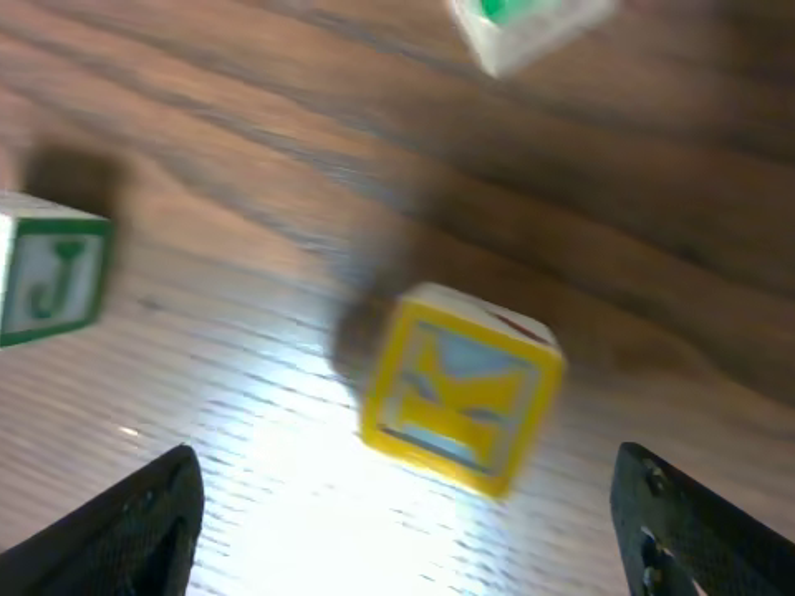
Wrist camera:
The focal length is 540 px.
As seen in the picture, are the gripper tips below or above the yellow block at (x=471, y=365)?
below
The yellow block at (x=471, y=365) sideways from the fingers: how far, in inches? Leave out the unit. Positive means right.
+0.5
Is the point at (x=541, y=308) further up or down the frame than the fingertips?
up
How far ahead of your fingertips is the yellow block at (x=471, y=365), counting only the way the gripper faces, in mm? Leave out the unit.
12
